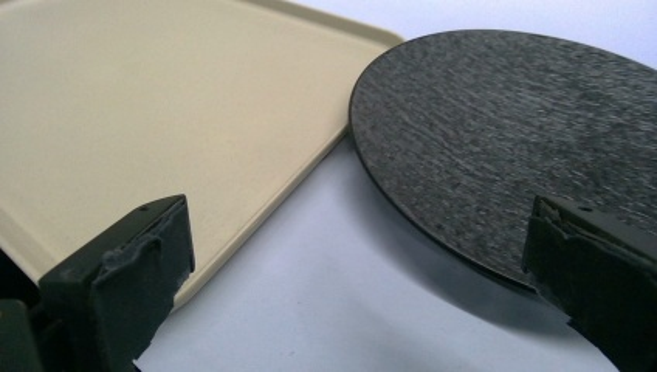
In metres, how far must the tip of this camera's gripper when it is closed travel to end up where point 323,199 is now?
0.069

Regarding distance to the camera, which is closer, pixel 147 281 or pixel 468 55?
pixel 147 281

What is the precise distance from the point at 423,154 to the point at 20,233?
205mm

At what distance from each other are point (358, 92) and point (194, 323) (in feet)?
0.487

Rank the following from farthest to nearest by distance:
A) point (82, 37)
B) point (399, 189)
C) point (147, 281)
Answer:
point (82, 37)
point (399, 189)
point (147, 281)

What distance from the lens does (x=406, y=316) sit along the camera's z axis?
142 mm

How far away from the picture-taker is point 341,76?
0.249 metres

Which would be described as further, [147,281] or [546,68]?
[546,68]

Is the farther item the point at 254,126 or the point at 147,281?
the point at 254,126

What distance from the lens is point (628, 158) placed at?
184 millimetres

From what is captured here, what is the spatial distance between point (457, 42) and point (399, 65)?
57 mm

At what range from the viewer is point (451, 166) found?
0.585ft

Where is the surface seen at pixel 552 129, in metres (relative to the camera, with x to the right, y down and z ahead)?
(0.134, -0.033, 0.199)

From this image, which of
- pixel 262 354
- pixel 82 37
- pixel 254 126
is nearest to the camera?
pixel 262 354

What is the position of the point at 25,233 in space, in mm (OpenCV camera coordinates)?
(-147, 23, 162)

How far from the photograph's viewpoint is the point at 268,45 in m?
0.277

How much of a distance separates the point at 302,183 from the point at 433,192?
0.069 meters

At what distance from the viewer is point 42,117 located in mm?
224

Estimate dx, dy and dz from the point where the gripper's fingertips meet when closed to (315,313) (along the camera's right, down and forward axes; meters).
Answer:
(-0.014, 0.048, 0.031)

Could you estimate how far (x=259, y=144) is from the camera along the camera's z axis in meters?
0.204

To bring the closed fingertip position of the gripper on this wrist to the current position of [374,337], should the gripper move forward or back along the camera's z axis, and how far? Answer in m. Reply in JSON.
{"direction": "forward", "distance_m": 0.024}

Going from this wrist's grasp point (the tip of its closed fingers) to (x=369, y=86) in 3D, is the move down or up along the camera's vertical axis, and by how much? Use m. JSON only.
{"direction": "up", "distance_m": 0.068}

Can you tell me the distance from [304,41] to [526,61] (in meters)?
0.169

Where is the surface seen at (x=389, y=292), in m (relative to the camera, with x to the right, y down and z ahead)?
(0.027, 0.047, 0.149)

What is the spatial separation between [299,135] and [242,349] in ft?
0.405

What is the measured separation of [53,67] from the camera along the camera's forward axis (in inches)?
10.33

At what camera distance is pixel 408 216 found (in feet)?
0.476
